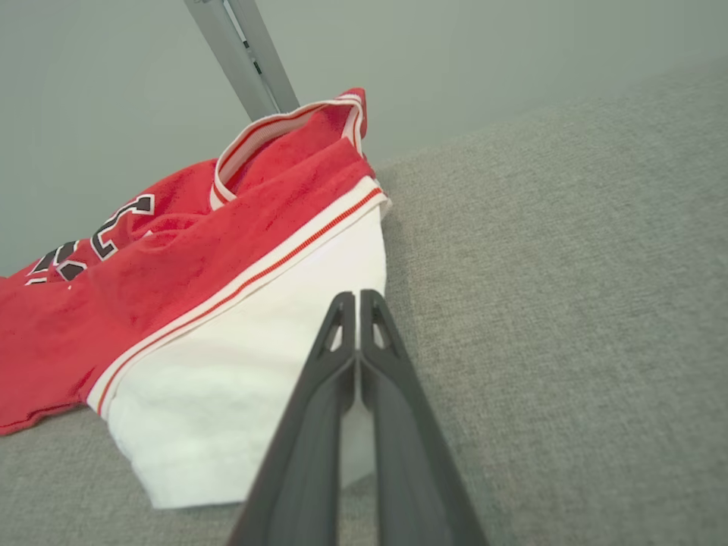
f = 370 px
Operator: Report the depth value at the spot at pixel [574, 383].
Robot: approx. 12.3 cm
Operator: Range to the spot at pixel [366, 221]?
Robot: approx. 15.9 cm
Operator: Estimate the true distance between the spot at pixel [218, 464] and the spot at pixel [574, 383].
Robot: approx. 11.7 cm
